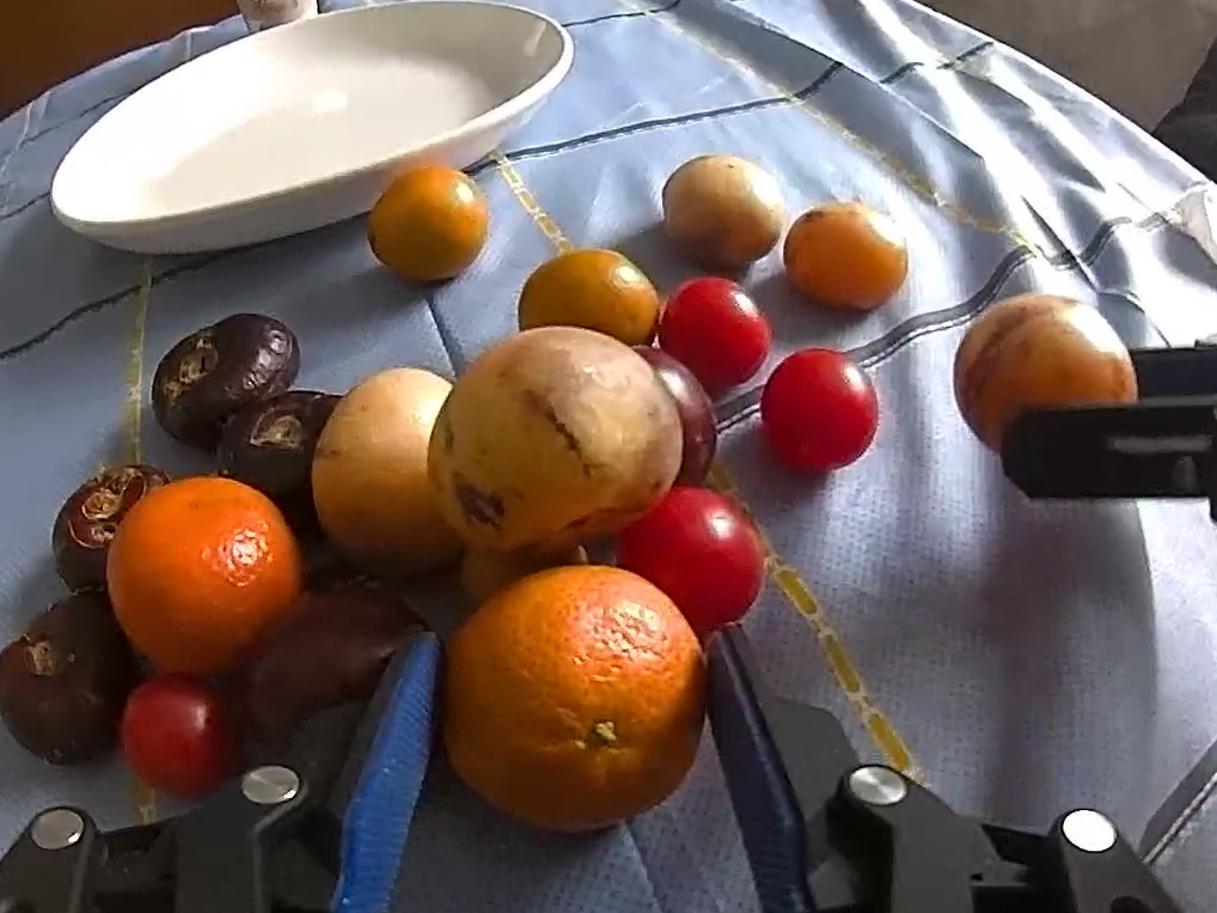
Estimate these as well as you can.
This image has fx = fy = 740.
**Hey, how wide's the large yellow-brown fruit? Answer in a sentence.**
From the image, the width of the large yellow-brown fruit is estimated at 4.4 centimetres.

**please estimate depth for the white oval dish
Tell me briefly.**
The white oval dish sits 32.7 centimetres from the camera.

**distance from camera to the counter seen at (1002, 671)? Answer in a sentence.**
The estimated depth of the counter from the camera is 13.8 centimetres.

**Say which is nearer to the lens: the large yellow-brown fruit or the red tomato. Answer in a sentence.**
Of the large yellow-brown fruit and the red tomato, the shallower in depth is the large yellow-brown fruit.

